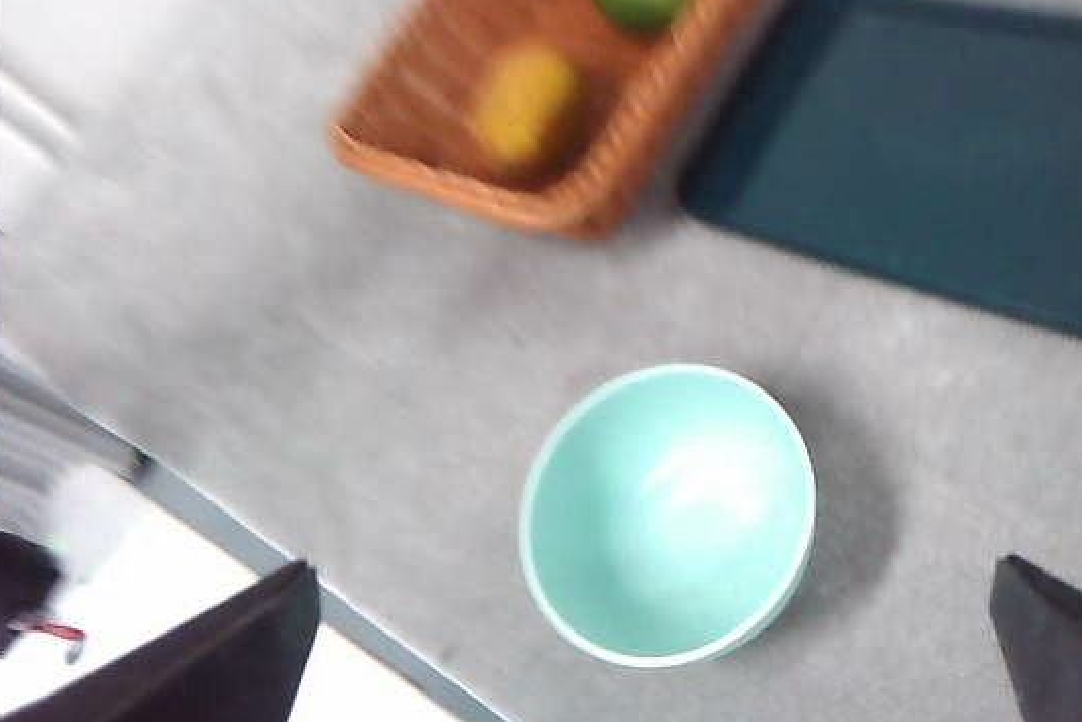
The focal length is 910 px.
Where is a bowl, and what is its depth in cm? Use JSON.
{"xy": [670, 515], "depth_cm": 40.5}
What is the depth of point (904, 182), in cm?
43.8
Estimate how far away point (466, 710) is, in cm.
40.3
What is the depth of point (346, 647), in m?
0.435
